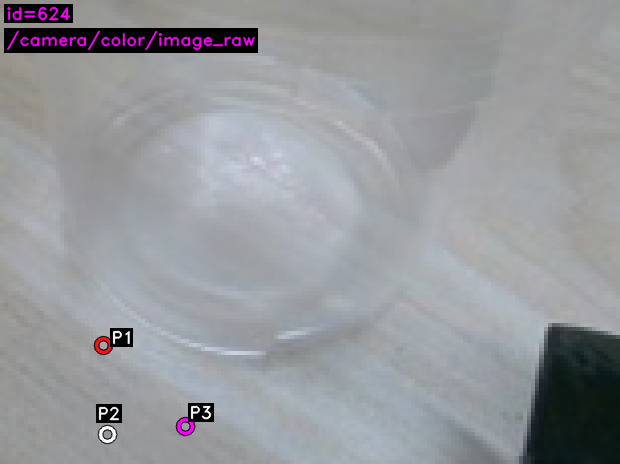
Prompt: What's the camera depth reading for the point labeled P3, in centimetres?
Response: 10.3 cm

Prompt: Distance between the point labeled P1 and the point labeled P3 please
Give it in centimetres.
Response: 1.5 cm

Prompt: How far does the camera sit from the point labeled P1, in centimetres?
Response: 10.7 cm

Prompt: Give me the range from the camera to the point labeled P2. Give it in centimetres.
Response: 10.0 cm

